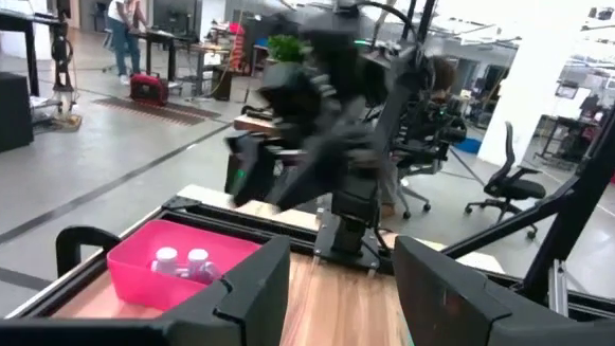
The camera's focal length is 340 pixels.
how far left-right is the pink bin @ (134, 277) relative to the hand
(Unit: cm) left 25.2
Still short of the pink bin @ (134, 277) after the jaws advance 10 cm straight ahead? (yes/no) yes
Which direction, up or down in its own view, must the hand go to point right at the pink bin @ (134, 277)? down
